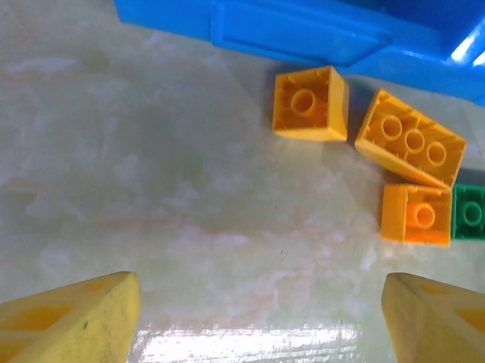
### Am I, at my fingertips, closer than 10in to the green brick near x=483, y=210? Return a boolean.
true

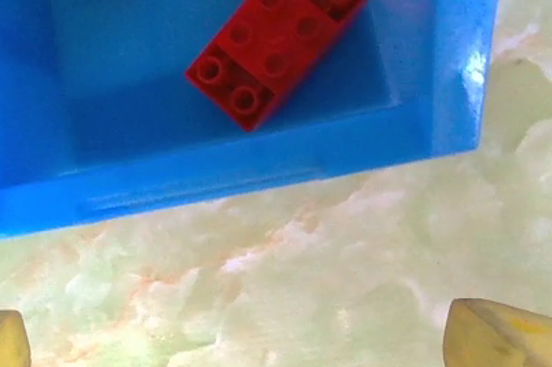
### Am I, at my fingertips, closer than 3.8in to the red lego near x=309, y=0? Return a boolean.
false

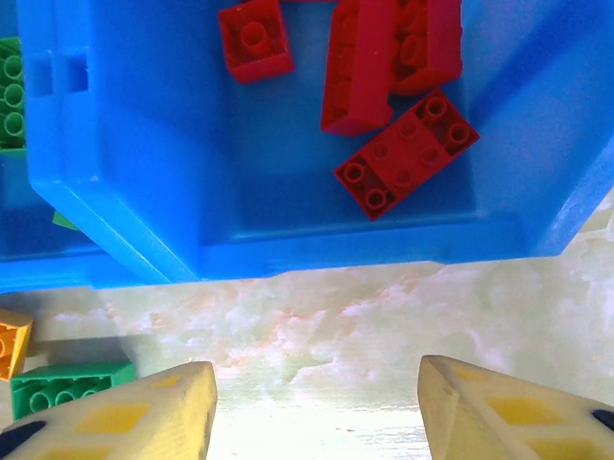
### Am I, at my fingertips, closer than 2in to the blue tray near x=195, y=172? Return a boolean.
false

